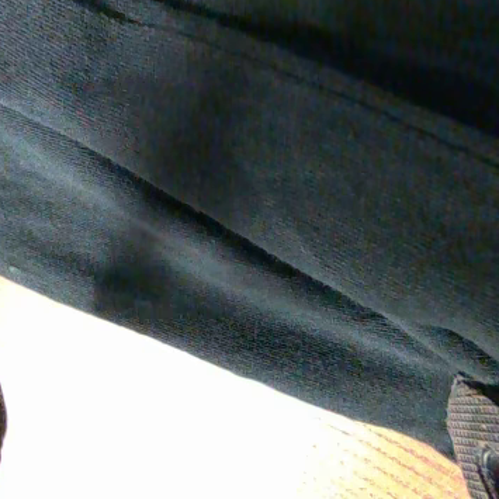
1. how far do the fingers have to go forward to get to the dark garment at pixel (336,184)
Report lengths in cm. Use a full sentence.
Moving straight along its axis, the tool tip reaches the level of the dark garment at pixel (336,184) after 1 centimetre.
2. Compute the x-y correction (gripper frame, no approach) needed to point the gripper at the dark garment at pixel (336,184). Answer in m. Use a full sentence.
To line the gripper up with the dark garment at pixel (336,184) in its own frame, it should move 0.02 metres to the right and 0.05 metres up.
